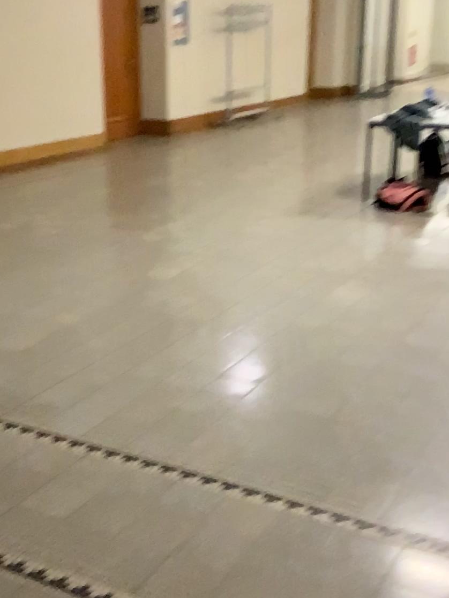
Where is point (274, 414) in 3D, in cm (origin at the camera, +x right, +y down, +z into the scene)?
(21, 49, 361)

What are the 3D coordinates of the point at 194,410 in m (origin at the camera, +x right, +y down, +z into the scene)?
(-0.13, 0.48, 3.62)

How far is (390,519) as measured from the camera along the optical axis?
9.37 feet

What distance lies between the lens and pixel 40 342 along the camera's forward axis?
4.36 meters

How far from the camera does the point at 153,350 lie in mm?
4275

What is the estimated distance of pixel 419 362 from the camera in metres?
4.19

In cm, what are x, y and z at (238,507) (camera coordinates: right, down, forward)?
(5, 71, 291)

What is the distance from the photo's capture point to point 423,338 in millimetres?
4504

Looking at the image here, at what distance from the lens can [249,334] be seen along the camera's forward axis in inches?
178

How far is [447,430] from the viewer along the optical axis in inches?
137

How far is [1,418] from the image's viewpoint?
3518 millimetres

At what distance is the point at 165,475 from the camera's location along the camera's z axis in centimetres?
311
